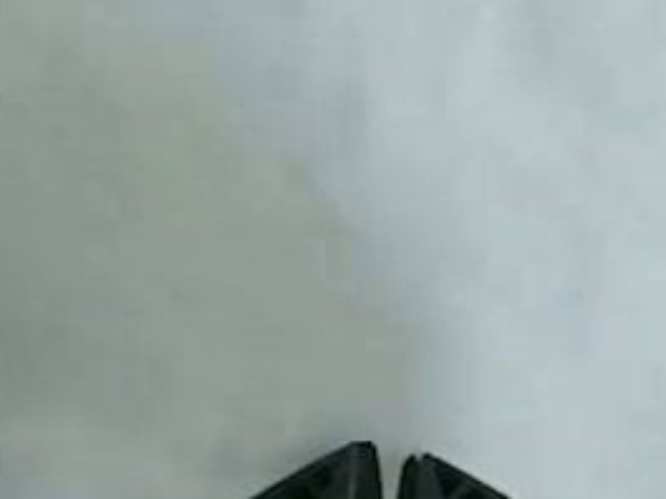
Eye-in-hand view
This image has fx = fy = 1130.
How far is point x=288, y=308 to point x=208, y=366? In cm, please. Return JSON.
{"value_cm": 1.1}

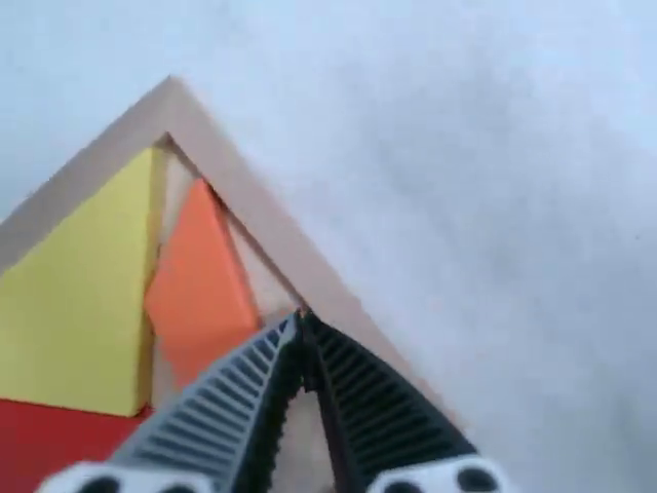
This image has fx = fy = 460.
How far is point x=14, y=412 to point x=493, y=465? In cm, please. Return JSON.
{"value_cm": 12.0}

